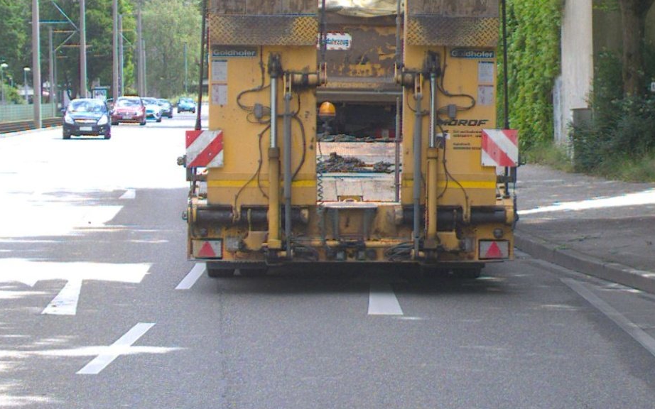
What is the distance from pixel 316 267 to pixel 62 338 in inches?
124

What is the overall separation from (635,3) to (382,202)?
918 inches

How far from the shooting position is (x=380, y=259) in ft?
60.6

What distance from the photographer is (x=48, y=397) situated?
12.7m

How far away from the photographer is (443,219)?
18.2m

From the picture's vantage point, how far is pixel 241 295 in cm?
1916

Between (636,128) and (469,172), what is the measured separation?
74.3 ft

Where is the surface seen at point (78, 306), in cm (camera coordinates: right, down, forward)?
(-185, 75, 1814)

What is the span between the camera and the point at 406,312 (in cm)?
1782

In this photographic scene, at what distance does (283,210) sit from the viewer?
1826 centimetres

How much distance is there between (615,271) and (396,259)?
10.4ft

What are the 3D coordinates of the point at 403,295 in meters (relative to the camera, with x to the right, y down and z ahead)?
(0.60, 0.71, 19.18)

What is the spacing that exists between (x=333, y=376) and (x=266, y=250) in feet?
15.6

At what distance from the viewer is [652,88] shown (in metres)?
40.2

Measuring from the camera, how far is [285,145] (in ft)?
59.9

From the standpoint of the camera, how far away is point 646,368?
14.2 meters

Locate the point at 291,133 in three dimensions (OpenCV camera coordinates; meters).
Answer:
(-0.27, -0.53, 18.11)
